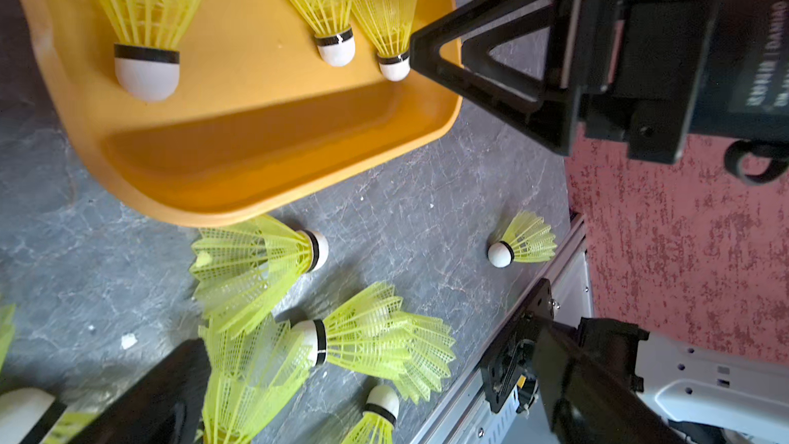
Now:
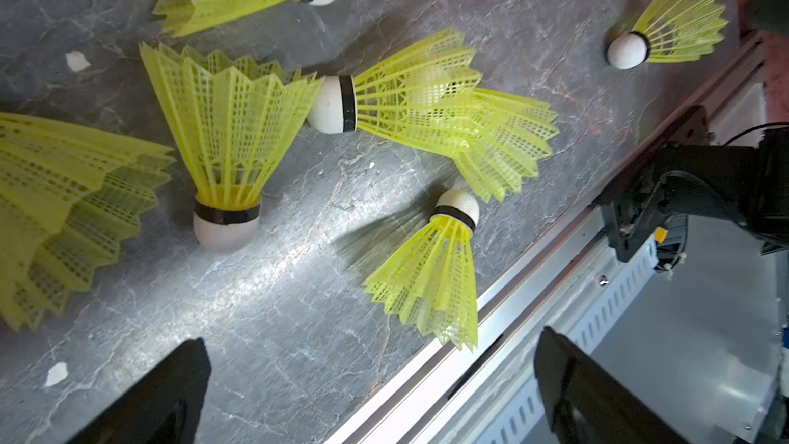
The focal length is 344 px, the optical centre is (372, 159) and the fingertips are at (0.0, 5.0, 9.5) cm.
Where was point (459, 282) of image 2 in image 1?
out of view
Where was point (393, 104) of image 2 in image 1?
[352, 340]
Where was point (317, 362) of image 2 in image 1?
out of view
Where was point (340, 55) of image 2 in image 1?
[313, 294]
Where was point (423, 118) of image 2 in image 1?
[372, 349]
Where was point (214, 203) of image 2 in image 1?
out of view
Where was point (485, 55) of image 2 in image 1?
[409, 271]
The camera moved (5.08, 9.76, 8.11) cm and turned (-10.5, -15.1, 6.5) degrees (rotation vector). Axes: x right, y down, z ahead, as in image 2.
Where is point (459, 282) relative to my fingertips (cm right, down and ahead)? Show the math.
Match in image 1: out of view, so can't triangulate
Depth by eye ≈ 17.1 cm
Right of the camera ≈ 4.3 cm
Down from the camera ≈ 5.8 cm
Offset = (right, down, depth) - fingertips = (4.3, 5.8, 17.1) - (0.0, 5.0, 9.5) = (4.3, 0.8, 7.6) cm
Is that point where the fingertips would close? no
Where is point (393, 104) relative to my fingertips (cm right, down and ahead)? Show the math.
Match in image 1: (352, 340)
Lens distortion: small, but non-square pixels can throw off triangulation
Depth by eye ≈ 16.4 cm
Right of the camera ≈ 1.0 cm
Down from the camera ≈ -2.4 cm
Offset = (right, down, depth) - fingertips = (1.0, -2.4, 16.4) - (0.0, 5.0, 9.5) = (1.0, -7.4, 6.9) cm
Is that point where the fingertips would close? no
